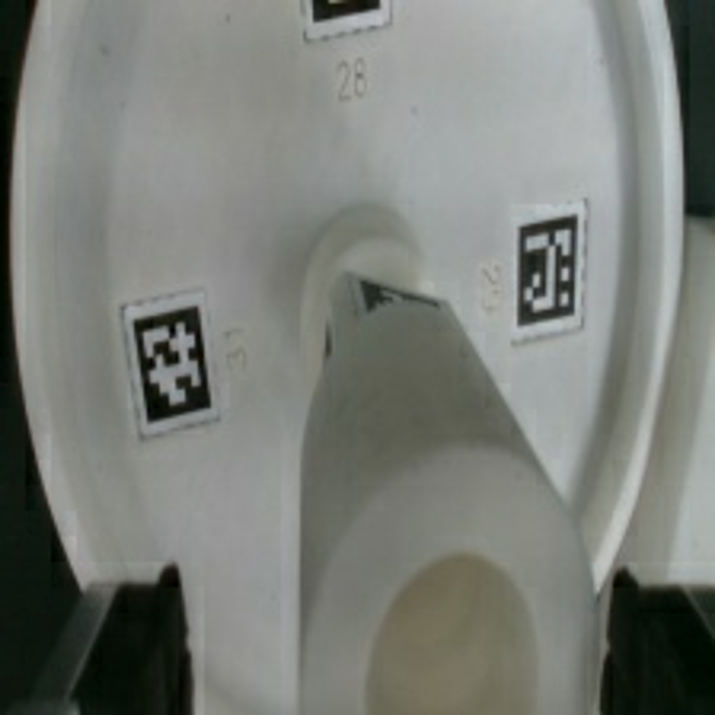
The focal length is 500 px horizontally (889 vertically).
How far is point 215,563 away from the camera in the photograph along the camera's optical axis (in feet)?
0.60

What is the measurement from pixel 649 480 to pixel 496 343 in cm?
6.1

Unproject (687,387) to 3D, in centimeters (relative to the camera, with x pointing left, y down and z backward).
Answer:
(-10.8, 0.7, -16.8)

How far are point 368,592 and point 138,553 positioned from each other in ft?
0.45

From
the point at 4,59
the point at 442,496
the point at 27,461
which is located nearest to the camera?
the point at 442,496

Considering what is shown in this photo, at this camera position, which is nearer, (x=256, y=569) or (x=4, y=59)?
(x=4, y=59)

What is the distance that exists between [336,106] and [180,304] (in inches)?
2.44

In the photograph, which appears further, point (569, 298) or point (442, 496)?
point (569, 298)

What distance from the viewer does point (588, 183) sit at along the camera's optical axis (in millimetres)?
174

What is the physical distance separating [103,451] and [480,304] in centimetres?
13.1

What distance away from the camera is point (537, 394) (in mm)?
188

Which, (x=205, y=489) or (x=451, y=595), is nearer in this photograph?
(x=451, y=595)

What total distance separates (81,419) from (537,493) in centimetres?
15.0

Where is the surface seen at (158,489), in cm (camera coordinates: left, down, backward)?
(7.1, 2.7, -17.5)

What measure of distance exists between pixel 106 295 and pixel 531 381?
146 mm

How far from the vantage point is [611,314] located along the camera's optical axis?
0.18 meters

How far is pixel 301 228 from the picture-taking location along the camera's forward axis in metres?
0.17

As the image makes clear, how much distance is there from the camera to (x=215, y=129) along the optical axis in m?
0.15

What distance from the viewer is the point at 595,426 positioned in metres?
0.19

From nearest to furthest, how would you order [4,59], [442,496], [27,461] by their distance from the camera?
[442,496]
[4,59]
[27,461]

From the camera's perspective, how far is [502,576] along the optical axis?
75 millimetres

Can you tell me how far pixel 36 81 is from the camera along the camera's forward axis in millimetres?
141

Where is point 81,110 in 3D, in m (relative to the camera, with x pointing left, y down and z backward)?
(0.082, -0.040, -0.148)
